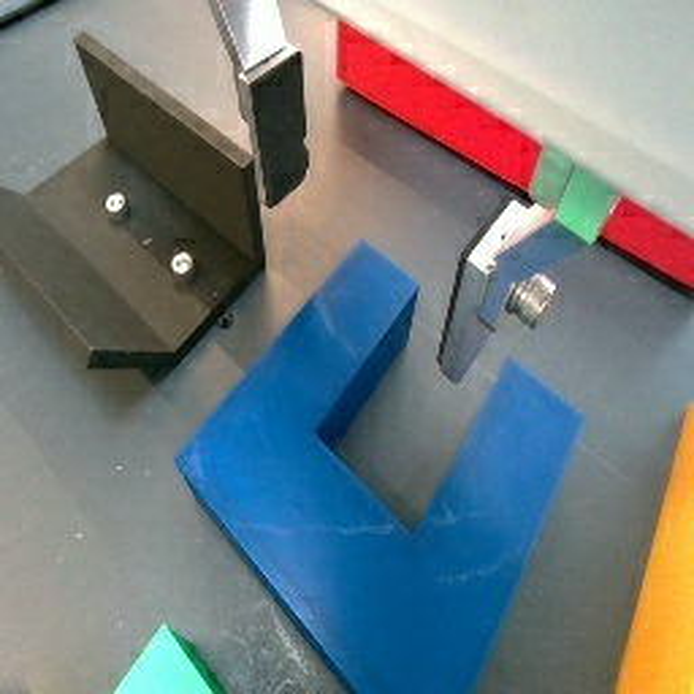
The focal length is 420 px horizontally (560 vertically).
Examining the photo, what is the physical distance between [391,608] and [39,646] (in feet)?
0.385

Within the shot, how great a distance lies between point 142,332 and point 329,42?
222mm

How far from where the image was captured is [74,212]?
21.6cm

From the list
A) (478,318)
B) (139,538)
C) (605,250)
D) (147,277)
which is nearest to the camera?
(478,318)

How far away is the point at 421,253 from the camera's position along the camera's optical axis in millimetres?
219

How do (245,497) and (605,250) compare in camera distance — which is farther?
(605,250)

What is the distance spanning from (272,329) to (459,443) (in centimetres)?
9.1

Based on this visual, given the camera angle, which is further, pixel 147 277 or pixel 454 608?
pixel 147 277

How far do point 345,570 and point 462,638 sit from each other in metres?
0.035

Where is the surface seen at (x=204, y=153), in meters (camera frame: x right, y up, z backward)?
(-0.058, 0.063, -0.182)

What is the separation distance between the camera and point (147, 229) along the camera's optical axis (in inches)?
8.34

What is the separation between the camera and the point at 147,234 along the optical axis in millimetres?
210

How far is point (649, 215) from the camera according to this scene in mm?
203

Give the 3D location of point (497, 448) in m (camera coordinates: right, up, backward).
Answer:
(0.053, -0.026, -0.141)

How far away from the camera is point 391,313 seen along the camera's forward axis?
164 millimetres

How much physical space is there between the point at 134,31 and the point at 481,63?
329mm

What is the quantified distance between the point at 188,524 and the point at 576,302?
193mm

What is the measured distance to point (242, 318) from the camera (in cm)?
19.9

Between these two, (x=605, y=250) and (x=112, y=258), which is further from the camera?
(x=605, y=250)

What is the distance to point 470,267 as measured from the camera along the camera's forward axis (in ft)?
0.346

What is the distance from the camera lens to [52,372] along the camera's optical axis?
18.3 centimetres

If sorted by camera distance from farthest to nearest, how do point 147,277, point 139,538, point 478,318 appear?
point 147,277, point 139,538, point 478,318

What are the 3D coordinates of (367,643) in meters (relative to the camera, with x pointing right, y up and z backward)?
(0.008, -0.061, -0.115)
